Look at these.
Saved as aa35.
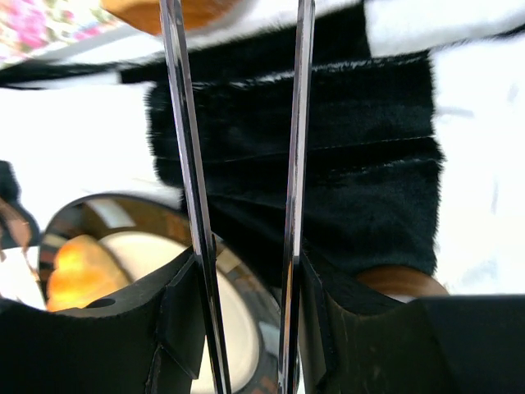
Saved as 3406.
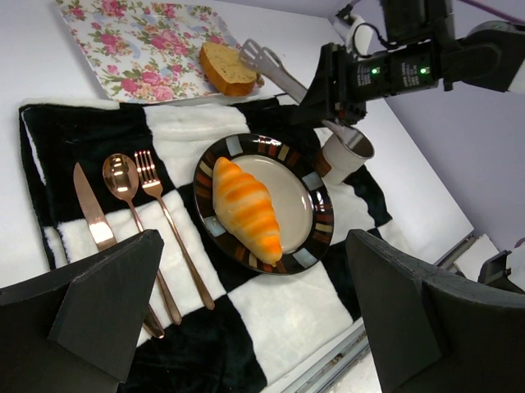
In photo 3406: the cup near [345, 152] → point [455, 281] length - 0.44 m.
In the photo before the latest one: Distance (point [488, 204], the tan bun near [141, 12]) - 0.19 m.
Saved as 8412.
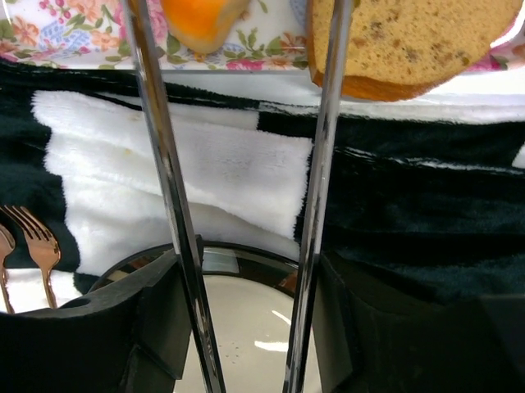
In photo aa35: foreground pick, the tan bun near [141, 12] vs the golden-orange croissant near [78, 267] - The tan bun.
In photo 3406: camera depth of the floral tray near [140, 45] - 0.51 m.
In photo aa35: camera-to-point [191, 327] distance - 0.09 m.
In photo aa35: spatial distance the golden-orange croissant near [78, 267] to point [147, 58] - 0.15 m.
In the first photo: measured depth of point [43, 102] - 0.21 m.
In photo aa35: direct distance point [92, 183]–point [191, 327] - 0.17 m.
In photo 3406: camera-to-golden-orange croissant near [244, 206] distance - 0.39 m.
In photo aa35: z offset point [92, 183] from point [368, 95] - 0.07 m.
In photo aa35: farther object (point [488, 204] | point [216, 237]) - Point [216, 237].
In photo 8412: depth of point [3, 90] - 0.18 m.
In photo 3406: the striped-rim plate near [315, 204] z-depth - 0.50 m.
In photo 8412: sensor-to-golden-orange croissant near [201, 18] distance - 0.14 m.
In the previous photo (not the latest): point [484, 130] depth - 0.71 m.
